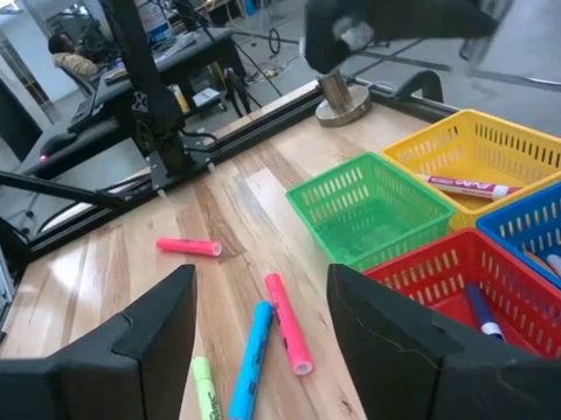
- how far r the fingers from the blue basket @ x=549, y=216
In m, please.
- Roughly 0.312 metres.
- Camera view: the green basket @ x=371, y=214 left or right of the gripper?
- Right.
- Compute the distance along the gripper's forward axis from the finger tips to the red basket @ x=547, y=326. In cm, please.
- Roughly 10.8 centimetres.
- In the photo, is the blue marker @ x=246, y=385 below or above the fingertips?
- Below.
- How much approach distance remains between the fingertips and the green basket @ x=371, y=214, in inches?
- Roughly 12.5 inches.
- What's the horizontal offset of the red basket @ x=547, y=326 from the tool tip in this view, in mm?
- Right: 200 millimetres.
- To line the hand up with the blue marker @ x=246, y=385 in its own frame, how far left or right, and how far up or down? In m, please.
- Right: 0.006 metres, down: 0.195 metres.
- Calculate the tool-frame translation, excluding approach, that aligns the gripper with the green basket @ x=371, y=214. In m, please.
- Right: 0.158 metres, down: 0.102 metres.
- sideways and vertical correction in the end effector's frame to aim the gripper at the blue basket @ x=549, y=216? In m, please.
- Right: 0.247 metres, down: 0.053 metres.
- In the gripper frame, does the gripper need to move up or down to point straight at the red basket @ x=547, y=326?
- Down.
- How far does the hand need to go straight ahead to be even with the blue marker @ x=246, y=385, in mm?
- Roughly 152 millimetres.
